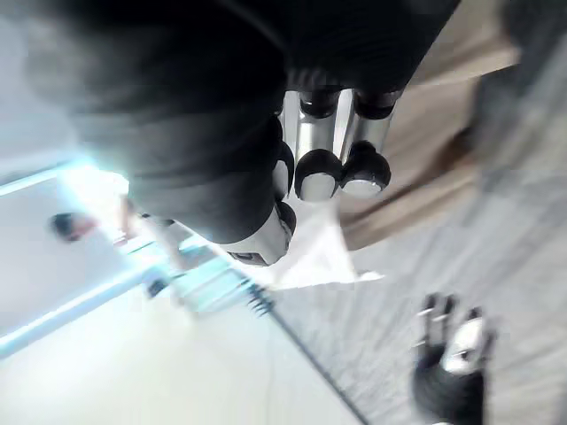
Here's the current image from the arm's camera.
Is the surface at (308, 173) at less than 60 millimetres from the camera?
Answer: no
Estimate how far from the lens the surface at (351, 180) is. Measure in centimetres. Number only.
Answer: 12.5
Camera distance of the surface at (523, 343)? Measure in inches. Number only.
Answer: 27.1
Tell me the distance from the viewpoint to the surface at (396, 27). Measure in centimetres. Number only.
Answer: 7.1
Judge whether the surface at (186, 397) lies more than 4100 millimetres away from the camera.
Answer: no
